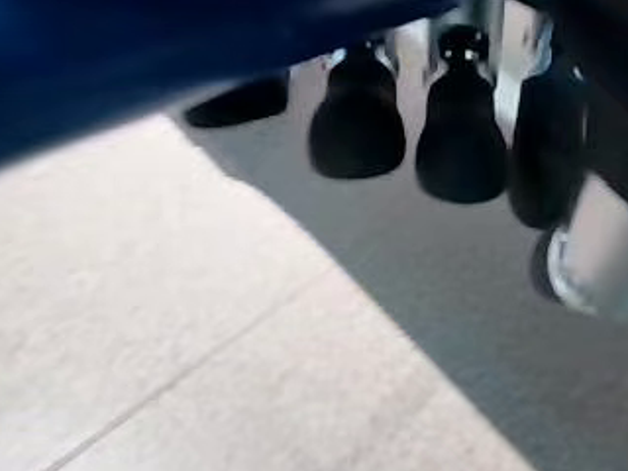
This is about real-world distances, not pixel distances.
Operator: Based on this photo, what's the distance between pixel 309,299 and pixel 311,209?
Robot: Around 3.1 inches.
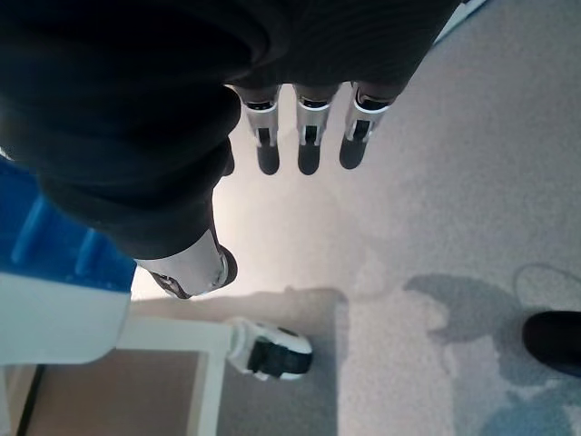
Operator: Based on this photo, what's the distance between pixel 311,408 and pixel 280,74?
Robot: Around 21.1 inches.
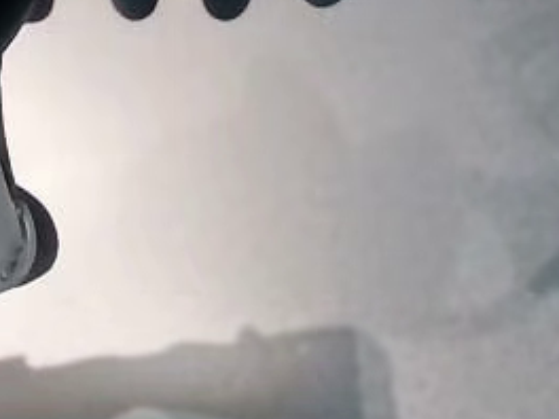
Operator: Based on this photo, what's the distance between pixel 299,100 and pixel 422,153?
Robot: Around 5.4 inches.
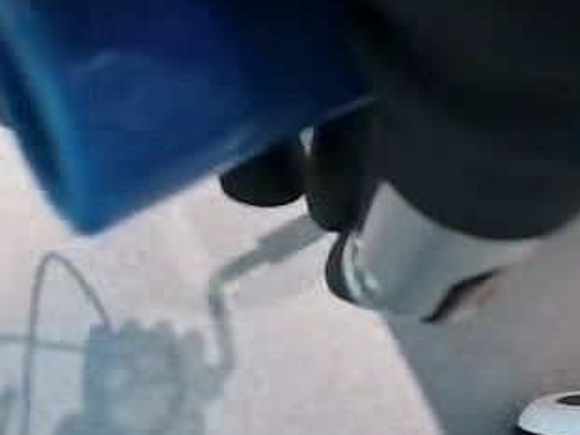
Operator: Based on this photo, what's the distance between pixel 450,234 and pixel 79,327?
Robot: Around 12.0 inches.
